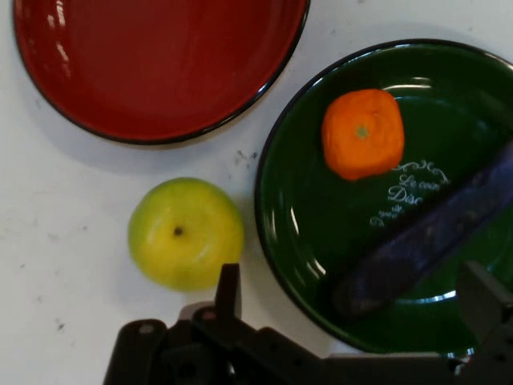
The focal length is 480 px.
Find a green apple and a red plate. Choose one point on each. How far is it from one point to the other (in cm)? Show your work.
Green apple: at (185, 233), depth ≈ 32.5 cm
Red plate: at (153, 64), depth ≈ 40.7 cm
Offset across the image ≈ 14.0 cm
Depth offset = 40.7 - 32.5 = 8.2 cm
Total distance = sqrt(offset across the image^2 + depth offset^2) = sqrt(14.0^2 + 8.2^2) = 16.2 cm
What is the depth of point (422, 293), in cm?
35.2
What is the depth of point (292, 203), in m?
0.370
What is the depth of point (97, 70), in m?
0.412
